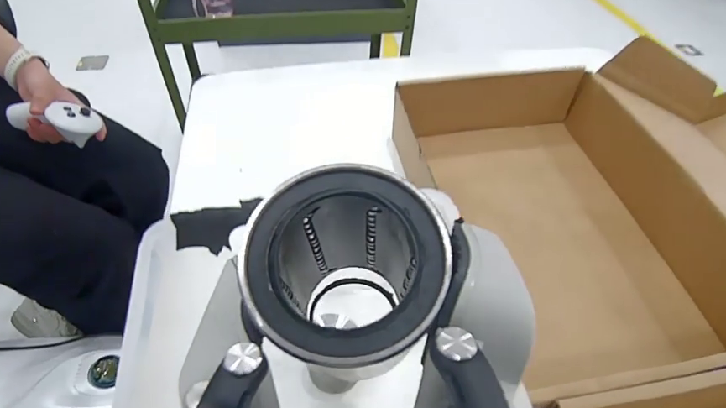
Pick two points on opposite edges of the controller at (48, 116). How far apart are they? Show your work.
Real span ≈ 12.2 cm
Edges: (10, 105), (99, 131)
Span in the image = √((99 - 10)² + (131 - 105)²) = 93 px
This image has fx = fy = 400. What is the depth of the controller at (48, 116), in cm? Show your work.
Distance = focal length × real span / span in the image = 400 × 12.2 / 93 = 52.5 cm
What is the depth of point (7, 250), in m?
0.477
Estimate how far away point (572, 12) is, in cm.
200.7
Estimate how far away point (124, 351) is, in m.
0.202
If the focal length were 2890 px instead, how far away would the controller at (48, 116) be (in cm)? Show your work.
Distance = focal length × real span / span in the image = 2890 × 12.2 / 93 = 379.1 cm
